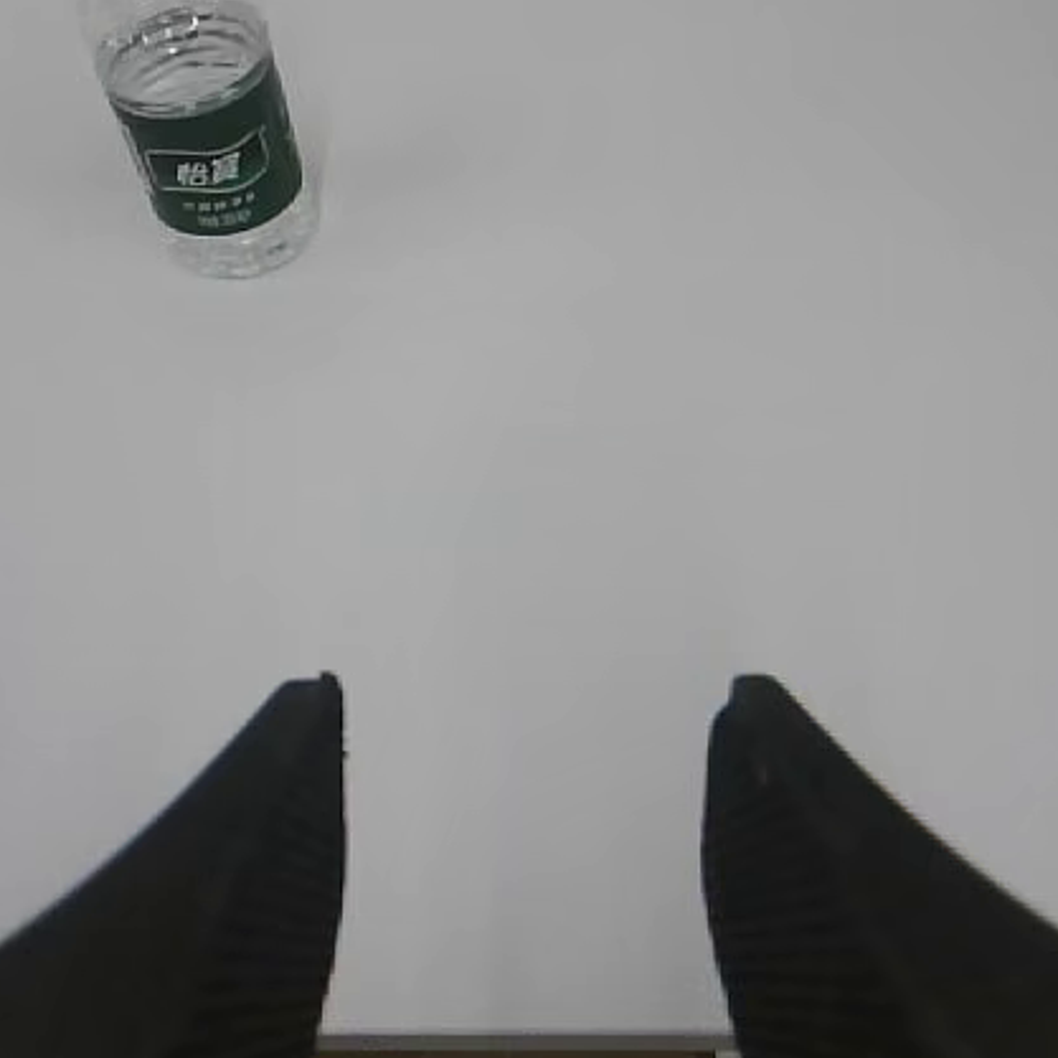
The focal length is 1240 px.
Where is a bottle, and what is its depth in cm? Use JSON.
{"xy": [199, 112], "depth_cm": 41.7}
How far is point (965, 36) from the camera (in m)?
0.554
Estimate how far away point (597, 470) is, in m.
0.416
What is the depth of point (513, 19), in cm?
57.2
